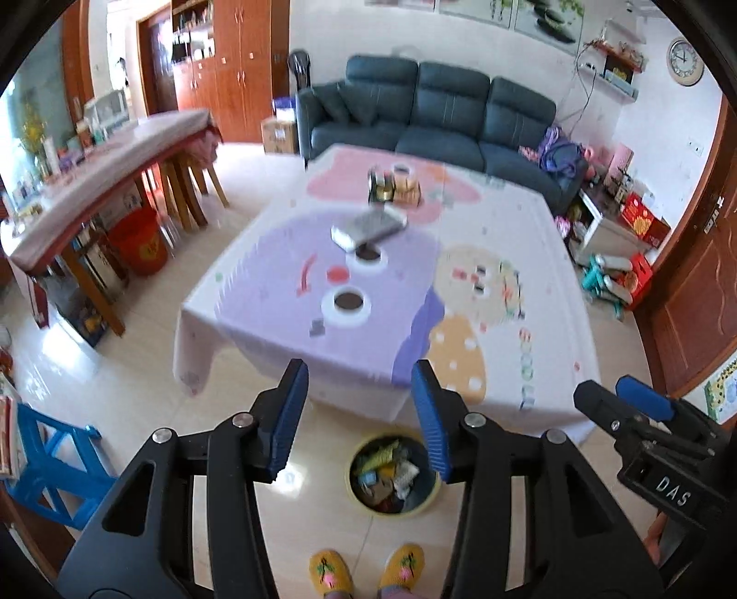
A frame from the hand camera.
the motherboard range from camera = Motherboard not visible
camera depth of point x=287, y=65 = 2036 mm
the flat grey box observed depth = 472 mm
deeper of point x=362, y=52 and the round yellow-rimmed trash bin = Point x=362, y=52
